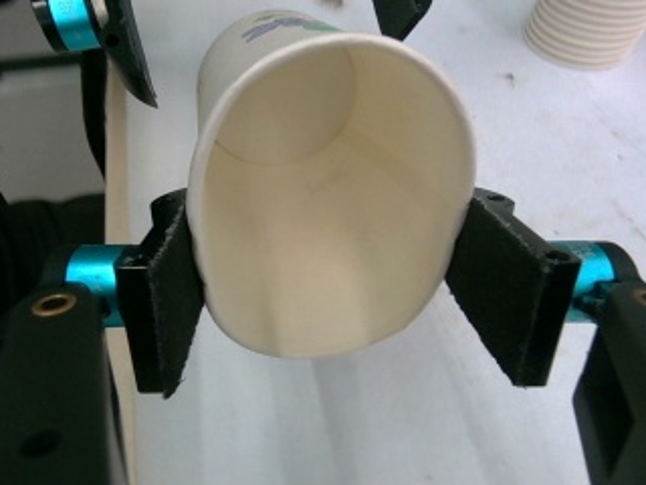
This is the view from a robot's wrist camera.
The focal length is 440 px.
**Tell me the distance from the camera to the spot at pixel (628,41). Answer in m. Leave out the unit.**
0.300

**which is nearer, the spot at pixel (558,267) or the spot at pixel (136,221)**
spot at pixel (558,267)

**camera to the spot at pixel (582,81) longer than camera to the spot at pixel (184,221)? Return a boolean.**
True

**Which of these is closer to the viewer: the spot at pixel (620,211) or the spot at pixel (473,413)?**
spot at pixel (473,413)

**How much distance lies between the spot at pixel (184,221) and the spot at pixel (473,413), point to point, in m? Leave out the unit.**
0.151

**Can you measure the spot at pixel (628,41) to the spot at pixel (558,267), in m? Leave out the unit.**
0.305

